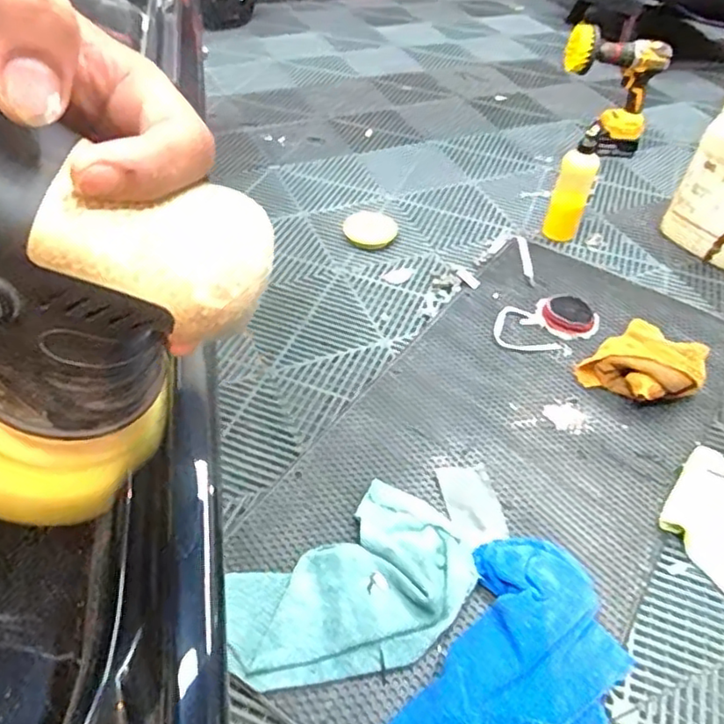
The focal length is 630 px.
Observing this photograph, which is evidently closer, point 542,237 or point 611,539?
point 611,539

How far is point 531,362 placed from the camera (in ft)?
3.312

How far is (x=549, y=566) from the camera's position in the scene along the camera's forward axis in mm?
718

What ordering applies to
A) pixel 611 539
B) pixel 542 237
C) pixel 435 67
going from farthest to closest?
pixel 435 67, pixel 542 237, pixel 611 539

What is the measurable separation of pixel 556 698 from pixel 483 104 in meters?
1.577

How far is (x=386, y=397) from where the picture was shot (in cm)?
95.6

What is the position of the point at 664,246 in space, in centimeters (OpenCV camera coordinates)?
(60.7, -23.2, 128.0)

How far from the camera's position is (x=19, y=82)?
0.574 feet

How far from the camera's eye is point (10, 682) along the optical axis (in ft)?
0.884

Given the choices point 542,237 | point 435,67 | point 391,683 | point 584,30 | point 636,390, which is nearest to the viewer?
point 391,683

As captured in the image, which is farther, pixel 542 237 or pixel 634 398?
pixel 542 237

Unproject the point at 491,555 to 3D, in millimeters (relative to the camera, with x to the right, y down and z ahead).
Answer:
(150, 223, 732)

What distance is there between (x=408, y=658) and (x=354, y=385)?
41.3cm

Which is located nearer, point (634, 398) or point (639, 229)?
point (634, 398)

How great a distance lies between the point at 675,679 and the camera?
0.685 metres

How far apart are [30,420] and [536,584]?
23.69 inches

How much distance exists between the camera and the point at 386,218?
1.230m

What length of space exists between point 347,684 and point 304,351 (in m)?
0.510

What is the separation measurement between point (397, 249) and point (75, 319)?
103.6 cm

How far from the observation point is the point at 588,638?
68.9cm

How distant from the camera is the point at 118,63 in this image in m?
0.219

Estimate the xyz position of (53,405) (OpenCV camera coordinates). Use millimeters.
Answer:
(-115, 16, 236)

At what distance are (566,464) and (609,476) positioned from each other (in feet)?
0.189
